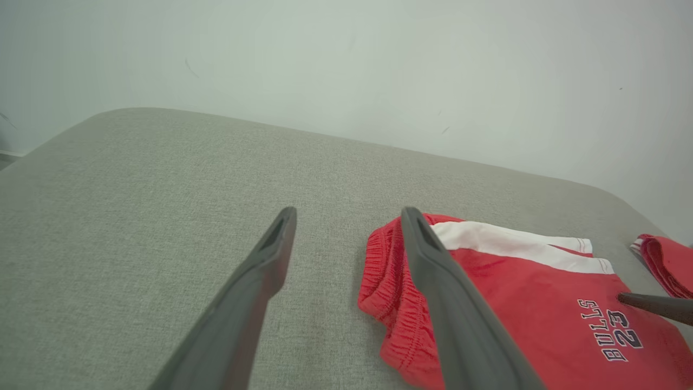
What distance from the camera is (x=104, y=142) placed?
12.29 inches

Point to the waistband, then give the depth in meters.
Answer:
(387,281), 0.188 meters

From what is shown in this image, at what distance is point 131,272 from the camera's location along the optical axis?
19.2 cm

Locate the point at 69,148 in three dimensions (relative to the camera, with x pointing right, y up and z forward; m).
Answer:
(-0.322, 0.046, 0.295)

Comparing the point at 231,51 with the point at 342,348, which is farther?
the point at 231,51

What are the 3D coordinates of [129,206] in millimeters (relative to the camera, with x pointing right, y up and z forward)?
(-197, -17, 237)

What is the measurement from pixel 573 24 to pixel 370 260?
0.647 metres

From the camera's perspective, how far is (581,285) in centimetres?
25.7

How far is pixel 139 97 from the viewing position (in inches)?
21.35

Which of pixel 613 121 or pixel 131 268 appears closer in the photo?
pixel 131 268

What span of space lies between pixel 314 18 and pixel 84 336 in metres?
0.529

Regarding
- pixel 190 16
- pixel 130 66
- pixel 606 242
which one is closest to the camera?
pixel 606 242

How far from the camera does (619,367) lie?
200mm

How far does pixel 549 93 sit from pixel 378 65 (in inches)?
15.71

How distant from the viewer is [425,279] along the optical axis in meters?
0.080

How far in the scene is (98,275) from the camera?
0.608 ft

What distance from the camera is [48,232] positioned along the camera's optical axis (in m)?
0.203

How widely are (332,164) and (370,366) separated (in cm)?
23.3
